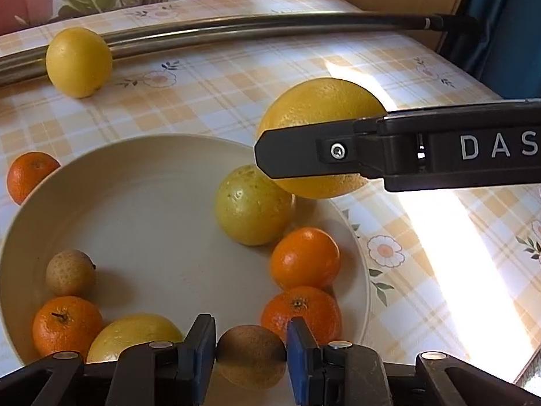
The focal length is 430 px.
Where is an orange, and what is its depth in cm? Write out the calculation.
Location: (306, 258)
Endpoints: (270, 258), (339, 257)
Span in pixels = √((339 - 270)² + (258 - 257)²) = 69 px
Actual span ≈ 3.7 cm
Depth = focal length × actual span / span in pixels = 430 × 3.7 / 69 = 23.1 cm
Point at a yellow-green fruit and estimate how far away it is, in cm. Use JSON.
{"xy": [254, 211], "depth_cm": 23.5}
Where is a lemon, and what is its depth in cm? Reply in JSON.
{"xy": [77, 59], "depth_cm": 30.4}
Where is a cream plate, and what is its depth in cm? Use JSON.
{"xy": [135, 203], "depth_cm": 26.2}
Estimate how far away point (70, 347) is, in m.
0.172
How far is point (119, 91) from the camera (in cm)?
35.2
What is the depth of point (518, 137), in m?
0.089
